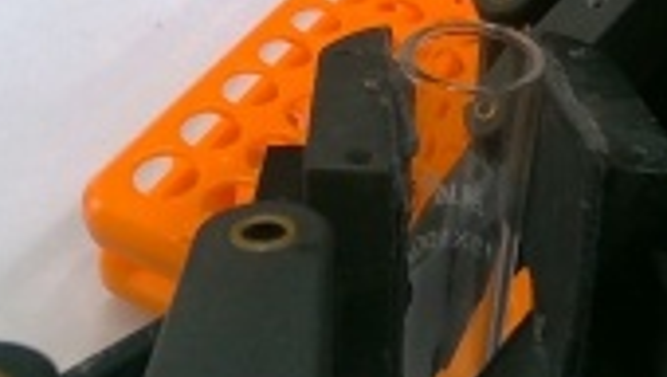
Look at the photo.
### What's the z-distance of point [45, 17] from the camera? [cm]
36.8 cm from the camera.

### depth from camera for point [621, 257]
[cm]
About 8.2 cm from the camera.

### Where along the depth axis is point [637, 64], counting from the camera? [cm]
Looks like 13.1 cm.

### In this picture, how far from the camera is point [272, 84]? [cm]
26.9 cm or so.

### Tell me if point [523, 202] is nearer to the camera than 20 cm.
Yep.

